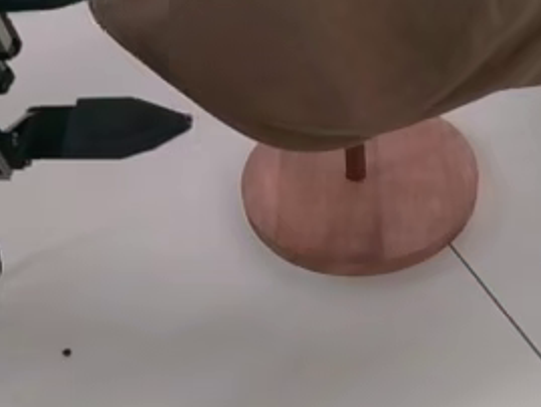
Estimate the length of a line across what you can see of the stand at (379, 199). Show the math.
Actual size ≈ 13.6 cm
Edges: (247, 220), (478, 185)
Size in the image = √((478 − 247)² + (220 − 185)²) = 234 px
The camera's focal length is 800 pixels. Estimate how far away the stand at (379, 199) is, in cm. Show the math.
Distance = focal length × actual size ÷ size in the image = 800 × 13.6 ÷ 234 = 46.5 cm
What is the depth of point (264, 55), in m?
0.30
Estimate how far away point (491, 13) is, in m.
0.30
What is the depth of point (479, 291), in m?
0.42
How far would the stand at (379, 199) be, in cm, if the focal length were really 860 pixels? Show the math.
Distance = focal length × actual size ÷ size in the image = 860 × 13.6 ÷ 234 = 50.0 cm
